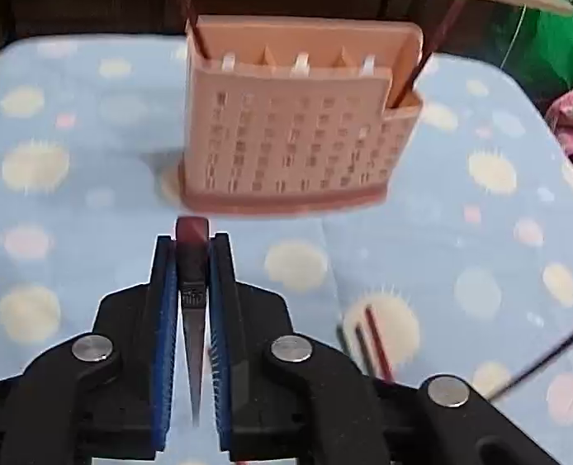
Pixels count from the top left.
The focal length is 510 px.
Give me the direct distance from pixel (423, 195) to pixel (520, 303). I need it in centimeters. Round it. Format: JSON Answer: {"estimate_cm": 14}
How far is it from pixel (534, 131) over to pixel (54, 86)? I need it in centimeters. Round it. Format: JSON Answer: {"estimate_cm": 57}
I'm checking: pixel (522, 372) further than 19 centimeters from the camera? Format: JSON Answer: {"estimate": true}
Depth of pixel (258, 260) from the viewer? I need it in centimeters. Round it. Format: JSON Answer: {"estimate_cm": 40}
